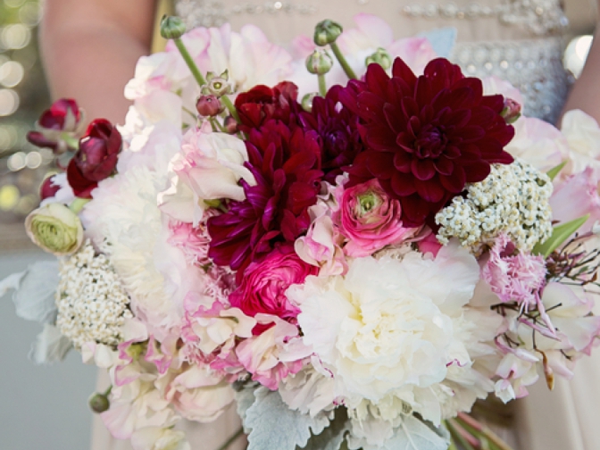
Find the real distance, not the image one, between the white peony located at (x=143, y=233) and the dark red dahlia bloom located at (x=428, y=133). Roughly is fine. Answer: around 19 cm
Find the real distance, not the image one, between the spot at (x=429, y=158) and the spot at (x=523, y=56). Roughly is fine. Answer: around 42 cm
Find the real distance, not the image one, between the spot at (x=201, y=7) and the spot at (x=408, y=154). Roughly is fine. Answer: around 48 cm
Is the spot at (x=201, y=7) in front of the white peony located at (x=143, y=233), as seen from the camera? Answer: no
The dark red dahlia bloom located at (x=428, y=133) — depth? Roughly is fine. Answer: around 83 cm
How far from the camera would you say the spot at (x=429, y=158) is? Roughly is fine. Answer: around 83 cm
